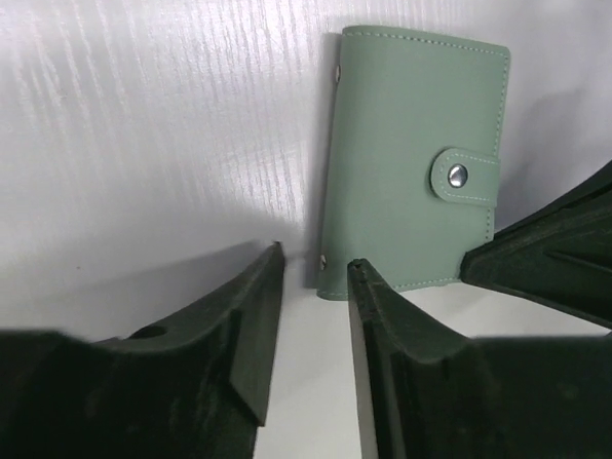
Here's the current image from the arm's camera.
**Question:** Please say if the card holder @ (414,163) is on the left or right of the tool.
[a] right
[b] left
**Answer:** a

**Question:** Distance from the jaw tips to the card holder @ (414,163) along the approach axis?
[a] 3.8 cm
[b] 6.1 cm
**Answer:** a

